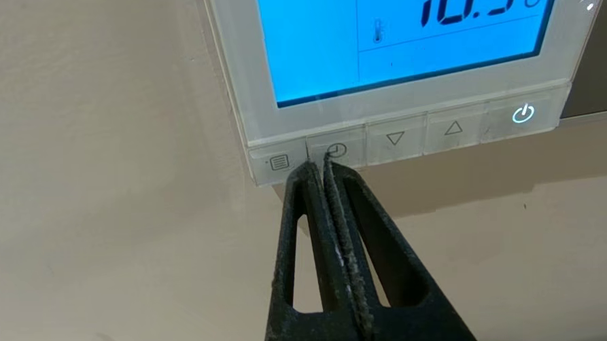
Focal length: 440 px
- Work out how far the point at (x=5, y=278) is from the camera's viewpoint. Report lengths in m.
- Approximately 0.178 meters.
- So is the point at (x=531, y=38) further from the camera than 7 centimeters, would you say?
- yep
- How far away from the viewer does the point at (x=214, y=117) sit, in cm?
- Roughly 14.5 centimeters from the viewpoint.
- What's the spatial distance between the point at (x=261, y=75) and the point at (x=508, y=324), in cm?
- The distance is about 21.5 centimeters.
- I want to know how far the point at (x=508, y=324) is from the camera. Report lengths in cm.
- Around 24.3 centimeters.
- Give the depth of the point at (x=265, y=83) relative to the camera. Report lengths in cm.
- Maybe 10.1 centimeters.
